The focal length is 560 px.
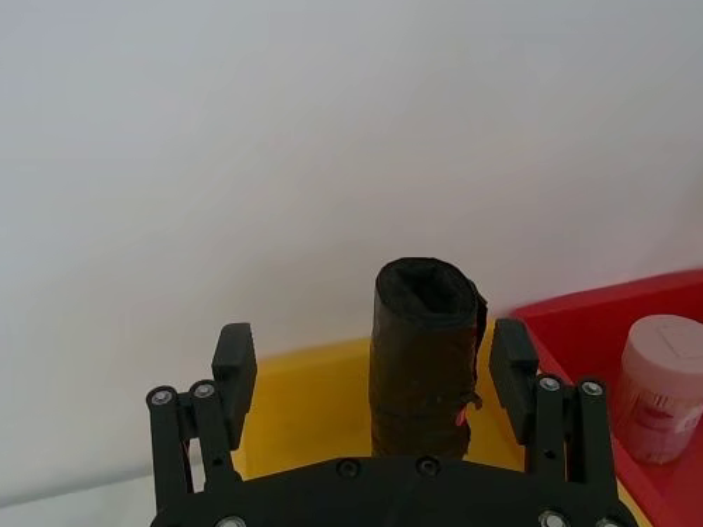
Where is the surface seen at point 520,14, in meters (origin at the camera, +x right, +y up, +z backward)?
(0.082, 0.121, -0.273)

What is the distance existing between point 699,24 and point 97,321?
1.183 ft

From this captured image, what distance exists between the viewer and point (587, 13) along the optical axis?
28.2 centimetres

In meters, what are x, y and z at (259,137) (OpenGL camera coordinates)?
(-0.043, 0.059, -0.261)

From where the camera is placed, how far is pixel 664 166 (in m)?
0.342

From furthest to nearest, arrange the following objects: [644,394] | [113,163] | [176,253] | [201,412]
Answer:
[644,394] > [176,253] > [113,163] > [201,412]

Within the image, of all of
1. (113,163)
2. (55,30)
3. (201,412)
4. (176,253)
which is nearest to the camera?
(201,412)

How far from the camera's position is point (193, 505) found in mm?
108

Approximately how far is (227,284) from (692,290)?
12.38 inches

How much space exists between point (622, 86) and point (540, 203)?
0.076 metres

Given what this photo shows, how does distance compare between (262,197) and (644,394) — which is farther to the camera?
(644,394)

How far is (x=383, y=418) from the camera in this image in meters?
0.266

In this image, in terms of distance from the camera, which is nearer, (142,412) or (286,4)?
(286,4)

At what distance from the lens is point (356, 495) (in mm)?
108

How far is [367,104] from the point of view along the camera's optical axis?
0.270 meters

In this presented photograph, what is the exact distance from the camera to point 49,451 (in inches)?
13.18

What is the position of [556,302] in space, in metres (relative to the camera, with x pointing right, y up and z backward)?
(0.136, -0.026, -0.364)

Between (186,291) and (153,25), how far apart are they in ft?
0.419

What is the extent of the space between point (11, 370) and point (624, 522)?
300 millimetres

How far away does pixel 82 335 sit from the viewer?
0.951 feet

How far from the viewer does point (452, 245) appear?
0.320 metres

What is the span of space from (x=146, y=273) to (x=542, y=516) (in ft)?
0.750

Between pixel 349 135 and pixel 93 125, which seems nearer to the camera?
pixel 93 125
